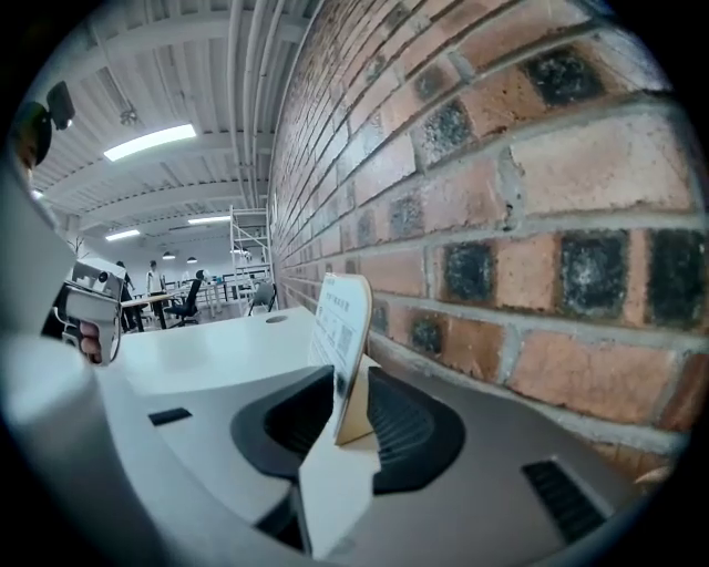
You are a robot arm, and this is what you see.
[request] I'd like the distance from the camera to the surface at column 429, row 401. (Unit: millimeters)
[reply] 61 millimeters
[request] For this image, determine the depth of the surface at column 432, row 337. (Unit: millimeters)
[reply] 149 millimeters
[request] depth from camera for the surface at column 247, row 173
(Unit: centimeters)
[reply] 216.9 centimeters
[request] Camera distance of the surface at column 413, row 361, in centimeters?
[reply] 17.1 centimeters
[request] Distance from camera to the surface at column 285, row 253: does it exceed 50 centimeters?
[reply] yes
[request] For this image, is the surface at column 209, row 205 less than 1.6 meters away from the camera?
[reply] no
